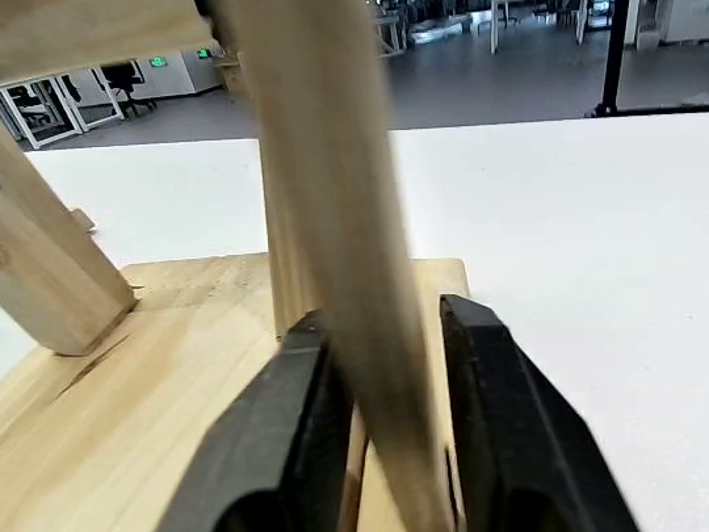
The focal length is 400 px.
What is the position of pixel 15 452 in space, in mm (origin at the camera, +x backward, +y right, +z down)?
(-127, -102, 56)

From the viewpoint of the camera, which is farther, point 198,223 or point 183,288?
point 198,223

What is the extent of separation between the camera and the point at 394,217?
0.062m

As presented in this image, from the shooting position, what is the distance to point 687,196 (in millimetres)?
217

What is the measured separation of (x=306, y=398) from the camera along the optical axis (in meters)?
0.064

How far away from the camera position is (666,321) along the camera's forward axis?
0.146 metres

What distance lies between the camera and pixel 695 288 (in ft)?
0.515

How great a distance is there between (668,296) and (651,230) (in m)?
0.057

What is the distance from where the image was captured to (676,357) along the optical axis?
13.1 centimetres

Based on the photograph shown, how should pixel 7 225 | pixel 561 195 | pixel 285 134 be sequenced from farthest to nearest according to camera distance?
pixel 561 195
pixel 7 225
pixel 285 134

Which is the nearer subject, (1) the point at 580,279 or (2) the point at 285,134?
(2) the point at 285,134

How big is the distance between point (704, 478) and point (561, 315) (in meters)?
0.073

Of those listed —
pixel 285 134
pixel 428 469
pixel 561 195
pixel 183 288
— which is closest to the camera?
pixel 285 134

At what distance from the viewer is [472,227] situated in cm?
23.8

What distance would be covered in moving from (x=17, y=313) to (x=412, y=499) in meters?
0.160

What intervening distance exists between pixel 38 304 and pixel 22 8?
96 mm

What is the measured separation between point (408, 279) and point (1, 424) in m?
0.153

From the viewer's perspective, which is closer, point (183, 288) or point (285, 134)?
point (285, 134)

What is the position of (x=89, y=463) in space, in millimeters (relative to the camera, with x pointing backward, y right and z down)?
(-117, -74, 56)

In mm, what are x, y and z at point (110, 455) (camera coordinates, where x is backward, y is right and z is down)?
(-118, -69, 54)

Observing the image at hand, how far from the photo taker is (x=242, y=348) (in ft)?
0.483

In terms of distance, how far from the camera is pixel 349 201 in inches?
2.31

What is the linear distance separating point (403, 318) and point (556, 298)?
0.133m
